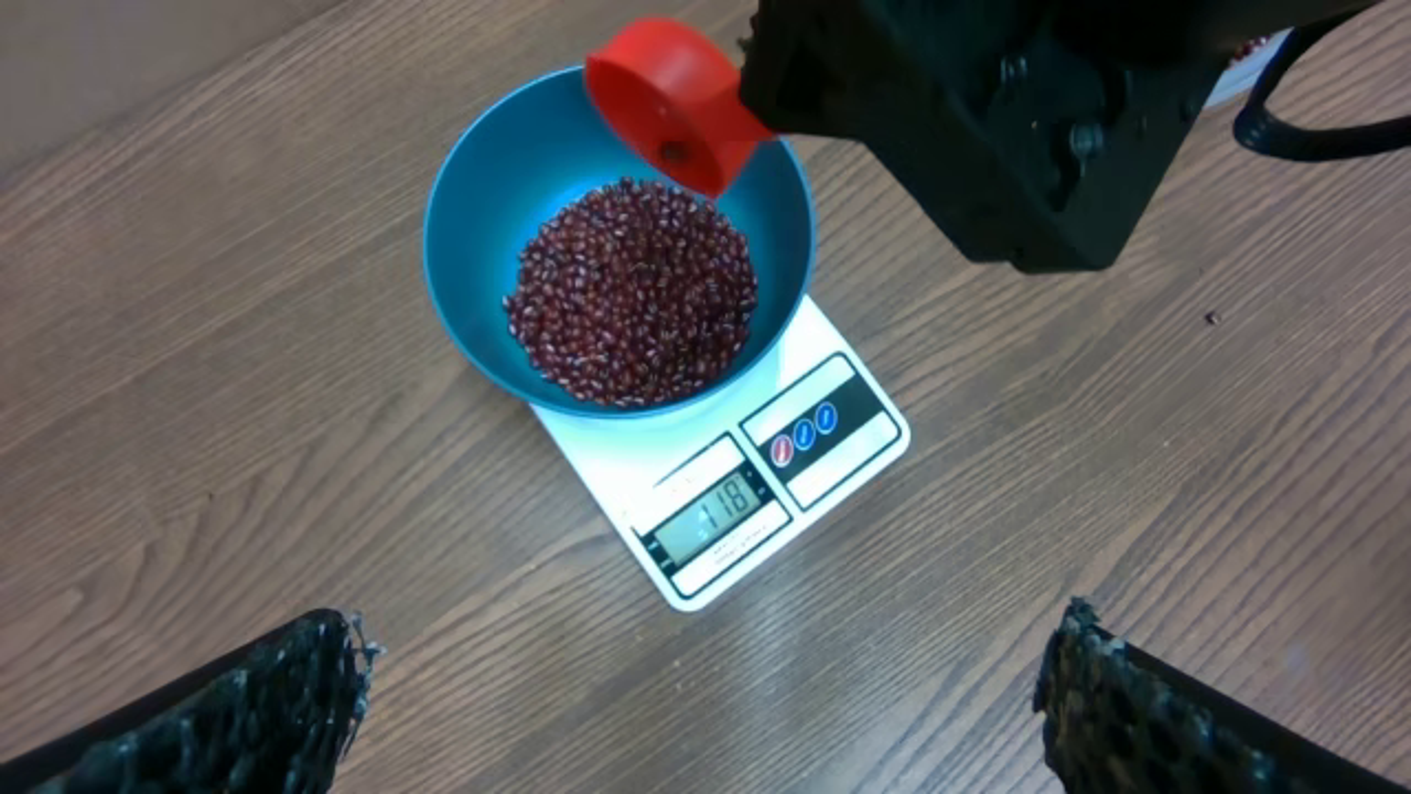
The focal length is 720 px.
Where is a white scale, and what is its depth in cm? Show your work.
Position in the image: (717, 475)
Edge pixels: (609, 515), (850, 348)
Size in pixels = √((850 − 609)² + (515 − 348)²) = 293 px
True size ≈ 15.0 cm
Depth = focal length × true size / size in pixels = 720 × 15.0 / 293 = 36.9 cm
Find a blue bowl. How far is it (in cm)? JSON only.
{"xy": [541, 153], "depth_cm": 34.9}
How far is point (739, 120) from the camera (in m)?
0.231
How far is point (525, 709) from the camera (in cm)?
34.8
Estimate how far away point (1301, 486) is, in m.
0.380
